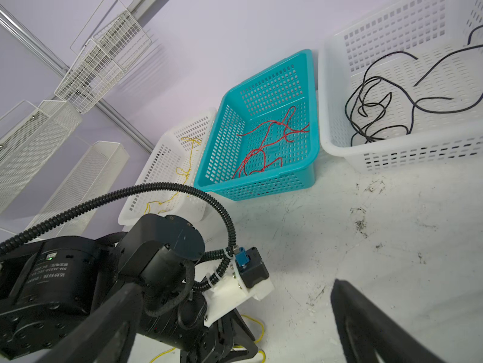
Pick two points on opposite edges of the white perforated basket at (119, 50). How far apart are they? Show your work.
Physical size ≈ 28.5 cm
Edges: (68, 101), (137, 21)
Size in pixels = √((137 − 68)² + (101 − 21)²) = 106 px
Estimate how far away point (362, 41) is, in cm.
44.8
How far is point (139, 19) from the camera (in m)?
0.533
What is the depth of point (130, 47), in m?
0.591
